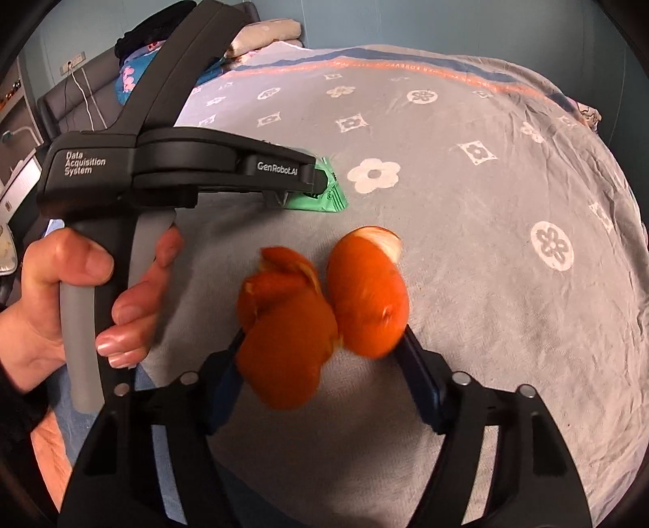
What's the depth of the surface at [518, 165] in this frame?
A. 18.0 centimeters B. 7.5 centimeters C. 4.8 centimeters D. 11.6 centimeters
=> A
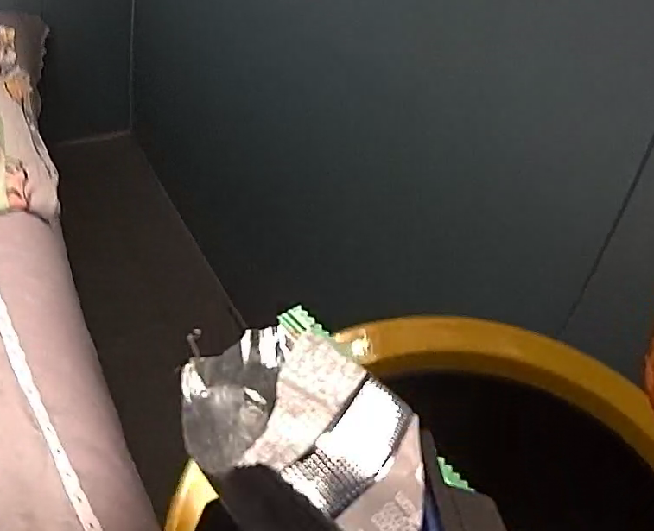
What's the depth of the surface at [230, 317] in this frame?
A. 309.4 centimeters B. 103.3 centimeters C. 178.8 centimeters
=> B
